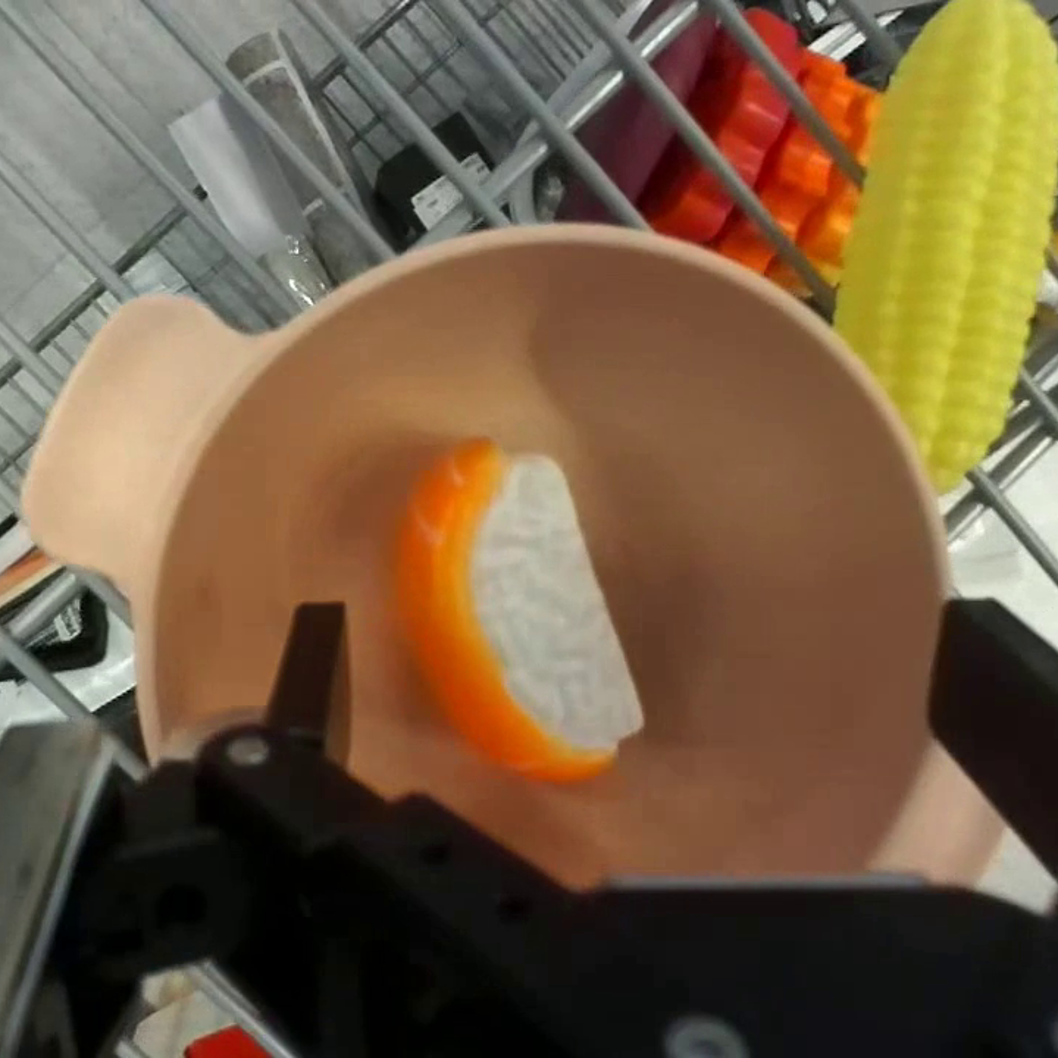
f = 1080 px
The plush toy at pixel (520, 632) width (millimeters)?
36 millimeters.
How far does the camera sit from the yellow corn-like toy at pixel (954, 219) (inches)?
7.4 inches.
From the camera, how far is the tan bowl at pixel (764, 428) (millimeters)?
180 millimeters.
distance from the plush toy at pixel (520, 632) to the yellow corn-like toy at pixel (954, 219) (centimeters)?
10.5 centimeters.
